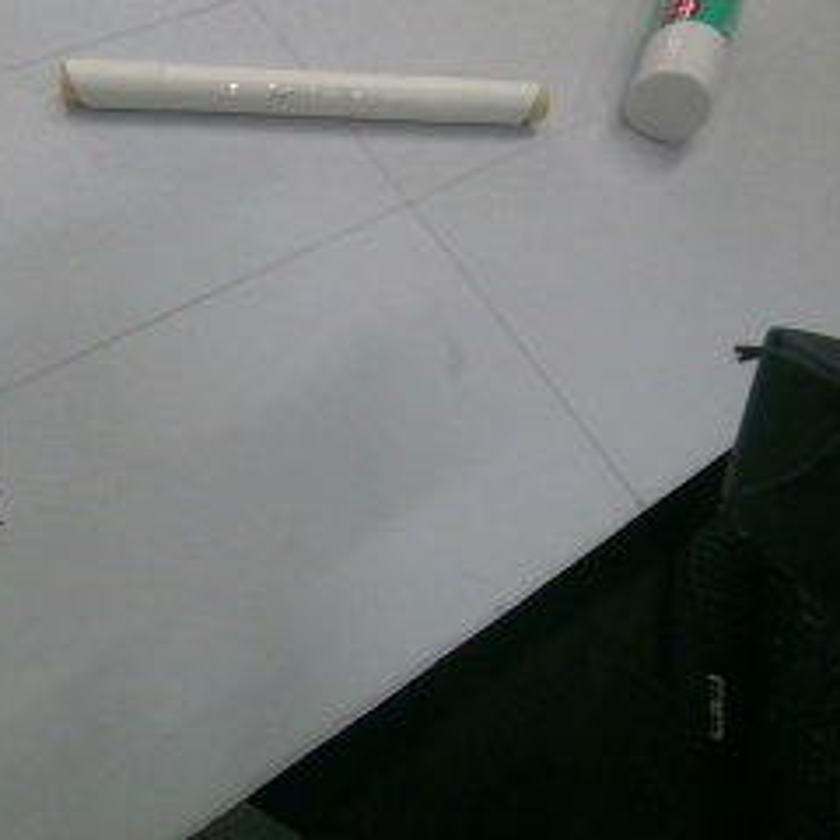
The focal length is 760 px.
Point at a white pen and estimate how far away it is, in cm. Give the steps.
Position in the image: (131, 85)
Edges: (60, 82), (546, 104)
Size in pixels = sqrt((546 - 60)^2 + (104 - 82)^2) = 486 px
Actual size ≈ 14.5 cm
Distance from the camera = focal length * actual size / size in pixels = 760 * 14.5 / 486 = 22.7 cm
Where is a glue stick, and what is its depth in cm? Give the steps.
Position in the image: (680, 64)
Edges: (644, 52), (720, 78)
Size in pixels = sqrt((720 - 644)^2 + (78 - 52)^2) = 80 px
Actual size ≈ 2.4 cm
Distance from the camera = focal length * actual size / size in pixels = 760 * 2.4 / 80 = 22.8 cm
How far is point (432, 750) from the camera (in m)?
0.226
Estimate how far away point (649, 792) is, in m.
0.231
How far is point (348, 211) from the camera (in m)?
0.218
